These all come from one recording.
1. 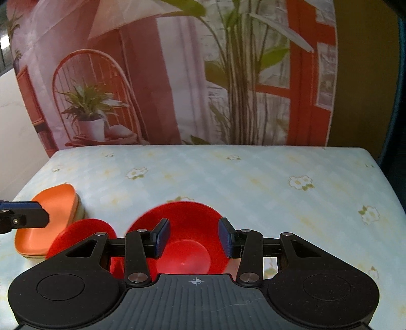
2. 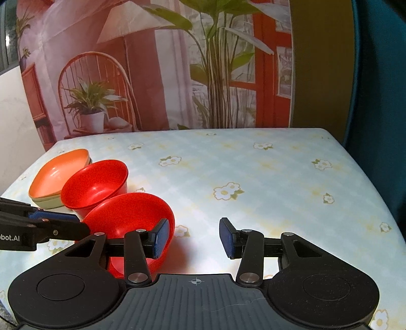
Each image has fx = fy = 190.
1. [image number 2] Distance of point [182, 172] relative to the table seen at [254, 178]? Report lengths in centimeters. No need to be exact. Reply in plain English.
A string stretched from the table seen at [254, 178] to point [182, 172] would measure 13 centimeters.
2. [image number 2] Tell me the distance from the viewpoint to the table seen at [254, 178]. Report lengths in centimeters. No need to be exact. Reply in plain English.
The estimated depth of the table seen at [254, 178] from the camera is 31 centimeters.
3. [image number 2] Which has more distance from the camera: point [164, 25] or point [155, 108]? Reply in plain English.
Comparing how far point [155, 108] and point [164, 25] are from the camera, the farther is point [155, 108].
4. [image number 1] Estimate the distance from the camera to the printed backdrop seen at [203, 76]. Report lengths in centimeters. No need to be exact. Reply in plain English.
The picture puts the printed backdrop seen at [203, 76] at a depth of 38 centimeters.
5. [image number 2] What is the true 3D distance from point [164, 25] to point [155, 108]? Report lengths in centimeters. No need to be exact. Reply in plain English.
Going straight from point [164, 25] to point [155, 108] covers 28 centimeters.
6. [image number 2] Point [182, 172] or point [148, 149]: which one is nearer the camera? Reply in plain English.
Comparing how far point [182, 172] and point [148, 149] are from the camera, the nearer is point [182, 172].
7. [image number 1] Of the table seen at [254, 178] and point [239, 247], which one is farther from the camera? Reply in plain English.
Comparing the table seen at [254, 178] and point [239, 247], the more distant object is the table seen at [254, 178].
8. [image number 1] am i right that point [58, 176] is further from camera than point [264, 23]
yes
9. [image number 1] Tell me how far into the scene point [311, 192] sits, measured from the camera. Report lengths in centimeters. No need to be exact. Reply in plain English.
The range from the camera to point [311, 192] is 26 centimeters.
